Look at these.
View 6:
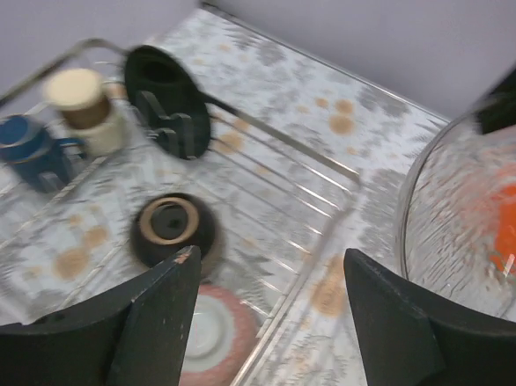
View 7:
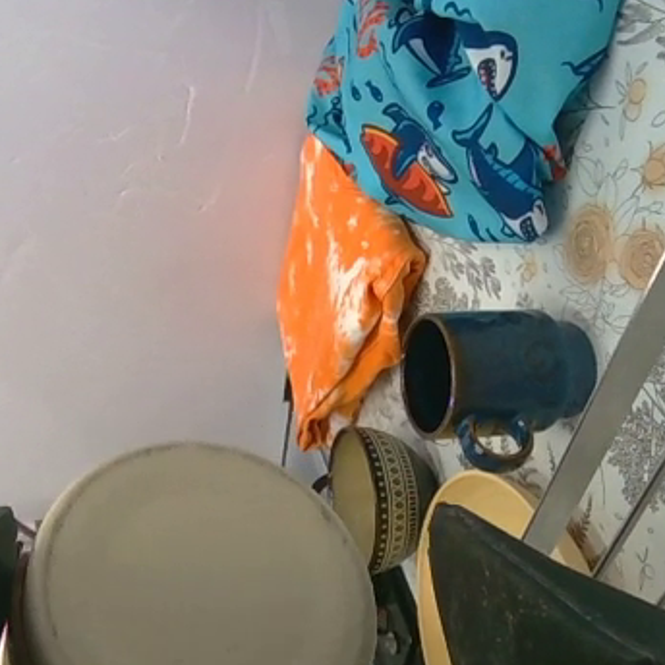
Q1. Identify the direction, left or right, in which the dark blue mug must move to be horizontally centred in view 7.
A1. left

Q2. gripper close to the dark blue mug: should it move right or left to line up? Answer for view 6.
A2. left

